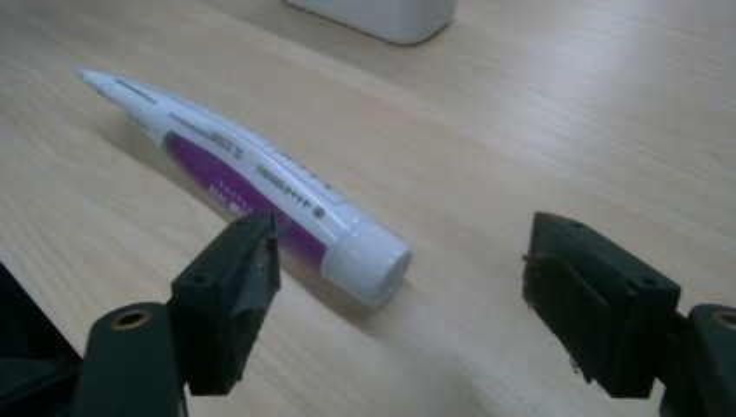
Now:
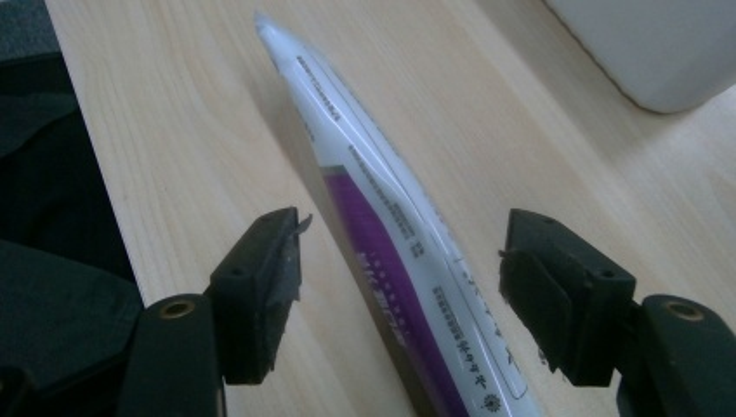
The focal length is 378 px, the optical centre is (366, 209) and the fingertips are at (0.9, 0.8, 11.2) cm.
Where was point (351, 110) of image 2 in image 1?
[165, 95]
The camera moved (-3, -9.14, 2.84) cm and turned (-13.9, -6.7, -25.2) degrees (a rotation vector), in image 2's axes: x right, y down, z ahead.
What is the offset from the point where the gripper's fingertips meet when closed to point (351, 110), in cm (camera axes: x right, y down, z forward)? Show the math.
Same point in image 1: (165, 95)
Lens distortion: small
Corrected for the turn = (165, 95) rotated by (13.9, 6.7, 25.2) degrees = (287, -80)
Parallax in y = -80 - 110 = -190 px
Pixels from centre = -80 - 209 = -289 px
Depth = (focal length * move down - pixels from centre * move ahead) / parallax = (378 * (-9.14) - (-289) * 2.84) / (-190) = (-3454.92 - (-820.76)) / (-190) = -2634.16 / (-190) = 13.9 cm
Right of the camera = (x - centre x) * depth / focal length = (351 - 366) * 13.9 / 378 = -0.6 cm
Down from the camera = (y - centre y) * depth / focal length = (110 - 209) * 13.9 / 378 = -3.6 cm
Offset = (right, down, depth) - fingertips = (-0.6, -3.6, 13.9) - (0.9, 0.8, 11.2) = (-1.5, -4.4, 2.7) cm
Would the fingertips close on that exact spot? no
